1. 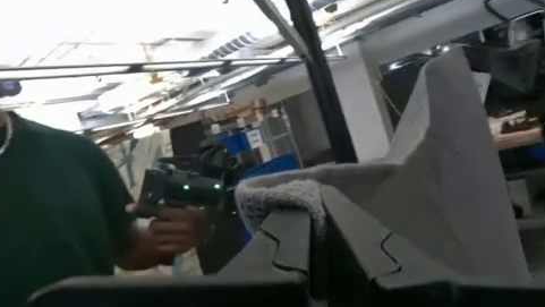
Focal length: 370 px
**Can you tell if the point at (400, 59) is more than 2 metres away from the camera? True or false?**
True.

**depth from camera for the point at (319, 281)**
Approximately 0.09 metres.

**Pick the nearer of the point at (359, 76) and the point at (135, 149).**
The point at (135, 149).

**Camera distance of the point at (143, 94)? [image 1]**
Approximately 4.55 metres.

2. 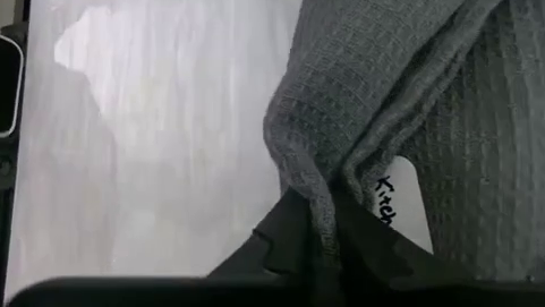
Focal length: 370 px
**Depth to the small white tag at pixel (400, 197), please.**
Approximately 0.10 metres.

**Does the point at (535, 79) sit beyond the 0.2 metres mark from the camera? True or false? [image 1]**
True.

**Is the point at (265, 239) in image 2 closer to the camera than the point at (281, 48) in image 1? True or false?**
True.

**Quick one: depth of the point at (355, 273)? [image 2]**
Approximately 0.07 metres.

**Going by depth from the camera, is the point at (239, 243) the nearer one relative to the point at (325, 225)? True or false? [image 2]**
False.

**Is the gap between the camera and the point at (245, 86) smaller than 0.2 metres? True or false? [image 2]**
True.

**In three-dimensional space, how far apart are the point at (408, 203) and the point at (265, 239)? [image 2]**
Approximately 0.05 metres.

